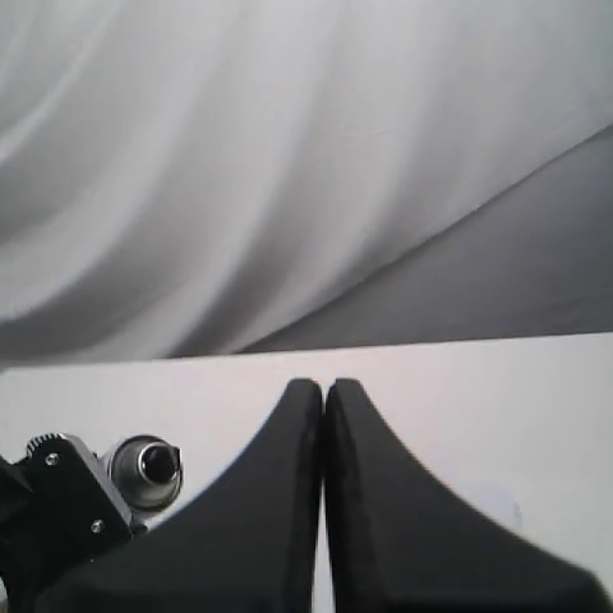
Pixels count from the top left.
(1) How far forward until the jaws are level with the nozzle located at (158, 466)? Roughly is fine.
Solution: around 11 in
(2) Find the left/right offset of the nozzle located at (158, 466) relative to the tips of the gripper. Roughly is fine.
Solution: 4 in left
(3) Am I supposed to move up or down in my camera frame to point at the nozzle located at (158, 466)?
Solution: down
